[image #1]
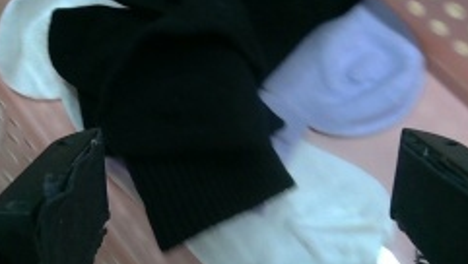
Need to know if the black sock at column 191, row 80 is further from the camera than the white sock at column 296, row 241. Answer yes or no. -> No
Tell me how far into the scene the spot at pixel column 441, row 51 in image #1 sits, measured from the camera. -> About 221 mm
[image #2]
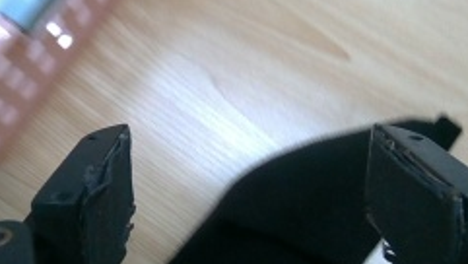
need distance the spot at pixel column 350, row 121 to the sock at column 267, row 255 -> About 82 mm
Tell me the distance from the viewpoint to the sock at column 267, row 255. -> About 208 mm
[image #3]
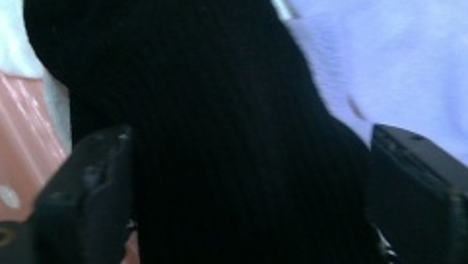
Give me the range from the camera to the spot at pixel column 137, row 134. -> About 93 mm
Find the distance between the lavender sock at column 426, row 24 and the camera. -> About 151 mm
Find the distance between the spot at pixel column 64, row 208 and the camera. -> About 65 mm
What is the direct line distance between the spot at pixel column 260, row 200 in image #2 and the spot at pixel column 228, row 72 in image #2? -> About 70 mm
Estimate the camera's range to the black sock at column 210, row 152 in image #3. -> About 88 mm
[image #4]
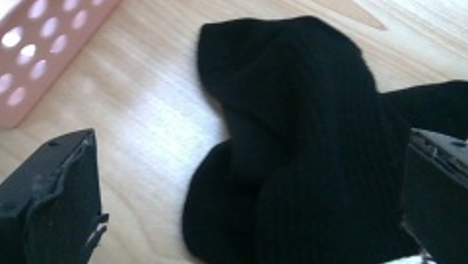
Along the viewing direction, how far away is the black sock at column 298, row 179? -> About 183 mm
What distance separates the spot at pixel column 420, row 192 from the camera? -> About 92 mm
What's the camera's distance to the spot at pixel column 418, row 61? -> About 225 mm
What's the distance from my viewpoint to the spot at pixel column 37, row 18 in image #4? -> About 161 mm
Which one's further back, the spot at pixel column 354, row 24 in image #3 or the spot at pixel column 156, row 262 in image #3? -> The spot at pixel column 354, row 24 in image #3
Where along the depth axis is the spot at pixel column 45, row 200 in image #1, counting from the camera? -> About 66 mm
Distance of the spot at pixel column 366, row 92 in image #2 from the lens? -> About 230 mm
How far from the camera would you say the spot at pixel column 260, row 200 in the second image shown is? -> About 214 mm
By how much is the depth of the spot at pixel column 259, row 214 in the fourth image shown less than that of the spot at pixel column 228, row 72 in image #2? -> 42 mm
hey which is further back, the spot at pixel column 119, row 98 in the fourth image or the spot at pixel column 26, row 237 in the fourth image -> The spot at pixel column 119, row 98 in the fourth image
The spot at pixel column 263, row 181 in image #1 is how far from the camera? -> About 182 mm
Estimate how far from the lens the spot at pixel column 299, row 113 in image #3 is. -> About 99 mm
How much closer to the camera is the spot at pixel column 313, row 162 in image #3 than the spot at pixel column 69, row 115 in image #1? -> 133 mm
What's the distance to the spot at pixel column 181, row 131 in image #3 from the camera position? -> About 90 mm
